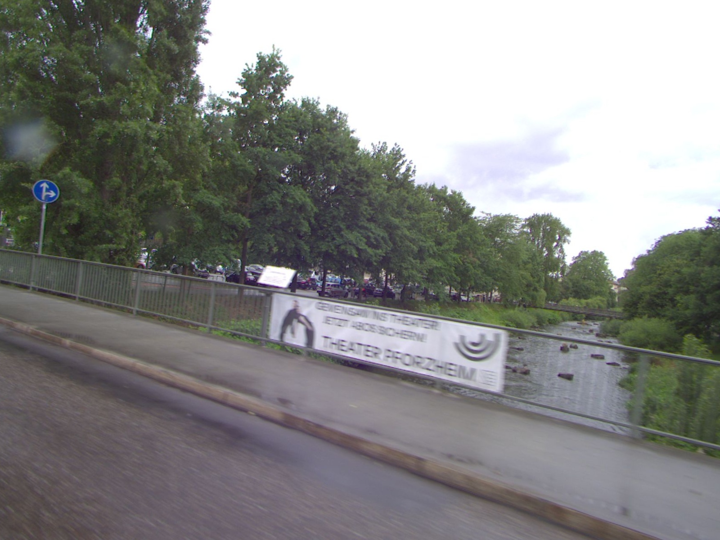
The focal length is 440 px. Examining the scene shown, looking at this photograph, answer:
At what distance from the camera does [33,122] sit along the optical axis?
16.2 meters

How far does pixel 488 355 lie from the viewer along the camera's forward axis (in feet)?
19.5

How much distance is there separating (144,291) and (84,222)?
9.35 meters

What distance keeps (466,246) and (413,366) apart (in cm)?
5377

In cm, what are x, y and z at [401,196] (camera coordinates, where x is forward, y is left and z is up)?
(3763, -346, 595)

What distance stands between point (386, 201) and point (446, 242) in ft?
67.8

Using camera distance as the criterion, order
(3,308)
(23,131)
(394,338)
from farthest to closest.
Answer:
1. (23,131)
2. (3,308)
3. (394,338)

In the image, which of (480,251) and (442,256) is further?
(480,251)

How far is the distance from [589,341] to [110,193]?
66.1 ft

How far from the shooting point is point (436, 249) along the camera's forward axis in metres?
51.3

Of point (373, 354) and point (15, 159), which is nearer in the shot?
point (373, 354)

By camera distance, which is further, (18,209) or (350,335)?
(18,209)

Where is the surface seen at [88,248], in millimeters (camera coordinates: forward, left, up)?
(16962, 10575, 793)

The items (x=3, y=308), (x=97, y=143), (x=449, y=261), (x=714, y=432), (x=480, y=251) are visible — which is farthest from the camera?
(x=480, y=251)

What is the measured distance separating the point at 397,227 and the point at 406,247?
6026 mm

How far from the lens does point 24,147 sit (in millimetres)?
15325

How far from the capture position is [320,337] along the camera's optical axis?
7259 mm

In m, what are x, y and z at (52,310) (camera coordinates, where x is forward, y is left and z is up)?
(9.21, 6.55, -0.83)

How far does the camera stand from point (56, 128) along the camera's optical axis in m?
15.4

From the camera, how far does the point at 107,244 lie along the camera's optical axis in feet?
56.7

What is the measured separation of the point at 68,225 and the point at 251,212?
37.7 ft

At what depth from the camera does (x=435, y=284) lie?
5061 centimetres

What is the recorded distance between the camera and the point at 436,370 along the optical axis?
6.27 m
